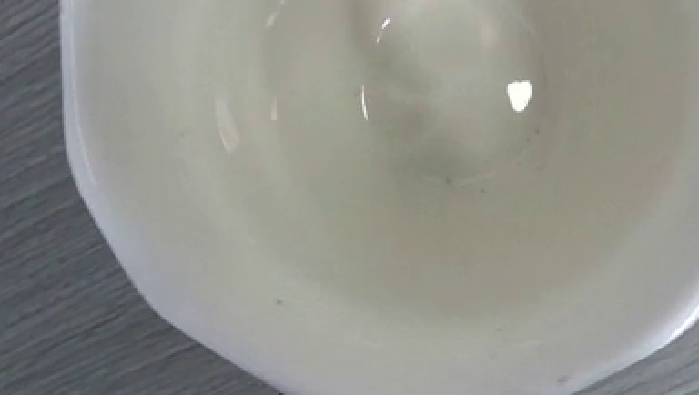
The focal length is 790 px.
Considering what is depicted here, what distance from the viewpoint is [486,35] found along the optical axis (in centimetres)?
11.4

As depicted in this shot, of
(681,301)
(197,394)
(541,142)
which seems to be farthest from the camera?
(197,394)

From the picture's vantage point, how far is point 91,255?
8.92 inches

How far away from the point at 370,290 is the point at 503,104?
36 mm

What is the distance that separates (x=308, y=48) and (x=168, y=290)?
0.128ft

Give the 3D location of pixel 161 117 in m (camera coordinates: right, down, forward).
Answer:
(-0.021, -0.009, 0.095)

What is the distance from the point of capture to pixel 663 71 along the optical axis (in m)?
0.09

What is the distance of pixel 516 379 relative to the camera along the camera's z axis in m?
0.09

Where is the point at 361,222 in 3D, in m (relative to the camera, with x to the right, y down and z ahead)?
(0.002, 0.004, 0.108)

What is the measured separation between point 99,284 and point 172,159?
14.4 cm

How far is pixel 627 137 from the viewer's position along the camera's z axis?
9.7cm

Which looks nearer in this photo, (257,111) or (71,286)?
(257,111)

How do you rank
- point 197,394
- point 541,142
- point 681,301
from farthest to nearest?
1. point 197,394
2. point 541,142
3. point 681,301

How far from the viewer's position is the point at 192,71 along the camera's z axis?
0.10 m

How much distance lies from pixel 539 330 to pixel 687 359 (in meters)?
0.13

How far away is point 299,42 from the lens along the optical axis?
108 millimetres

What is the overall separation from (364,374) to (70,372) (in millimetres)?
164

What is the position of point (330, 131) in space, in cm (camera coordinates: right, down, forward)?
(-0.2, -0.9, 11.3)

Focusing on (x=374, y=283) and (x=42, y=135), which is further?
(x=42, y=135)

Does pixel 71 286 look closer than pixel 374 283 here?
No

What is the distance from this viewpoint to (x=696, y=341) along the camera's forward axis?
0.652 ft

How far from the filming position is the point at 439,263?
0.10m

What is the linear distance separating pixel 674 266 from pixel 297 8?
0.06m
